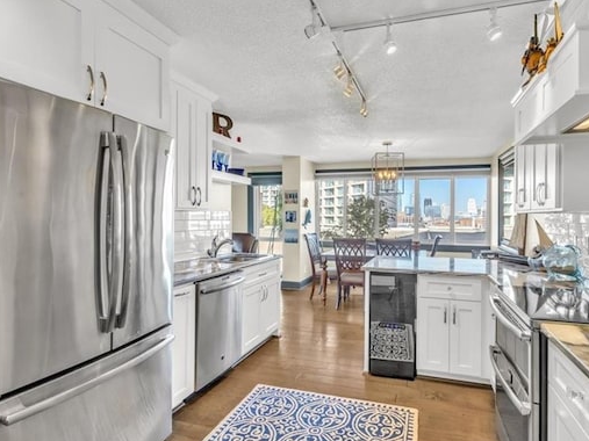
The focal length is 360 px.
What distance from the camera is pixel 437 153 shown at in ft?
19.7

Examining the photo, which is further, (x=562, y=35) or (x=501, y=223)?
(x=501, y=223)

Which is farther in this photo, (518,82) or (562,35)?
(518,82)

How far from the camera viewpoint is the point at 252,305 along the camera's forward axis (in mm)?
3460

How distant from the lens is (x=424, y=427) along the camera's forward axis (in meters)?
2.24

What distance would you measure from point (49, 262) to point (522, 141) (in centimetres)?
249

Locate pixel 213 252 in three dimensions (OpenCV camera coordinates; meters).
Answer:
(-0.80, 0.32, 3.68)

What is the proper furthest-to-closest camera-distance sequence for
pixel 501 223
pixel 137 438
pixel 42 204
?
pixel 501 223 → pixel 137 438 → pixel 42 204

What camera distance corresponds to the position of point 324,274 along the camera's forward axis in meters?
5.69

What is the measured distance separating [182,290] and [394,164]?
17.0ft

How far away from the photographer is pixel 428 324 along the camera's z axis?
112 inches

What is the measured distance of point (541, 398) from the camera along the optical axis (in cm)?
142

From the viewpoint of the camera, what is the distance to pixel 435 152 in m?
5.88

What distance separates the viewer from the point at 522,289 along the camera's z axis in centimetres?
199

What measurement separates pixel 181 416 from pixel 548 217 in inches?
128

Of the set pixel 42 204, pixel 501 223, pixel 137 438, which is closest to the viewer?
pixel 42 204

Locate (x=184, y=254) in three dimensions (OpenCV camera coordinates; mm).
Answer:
(-1004, 314, 3416)

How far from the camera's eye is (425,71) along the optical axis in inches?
101

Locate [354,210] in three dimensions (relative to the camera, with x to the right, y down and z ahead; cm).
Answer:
(121, -20, 704)

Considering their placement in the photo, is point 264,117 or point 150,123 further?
point 264,117

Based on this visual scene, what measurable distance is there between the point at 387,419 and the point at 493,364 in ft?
2.52

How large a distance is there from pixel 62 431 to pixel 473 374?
104 inches

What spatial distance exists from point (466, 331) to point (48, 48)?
3080 millimetres
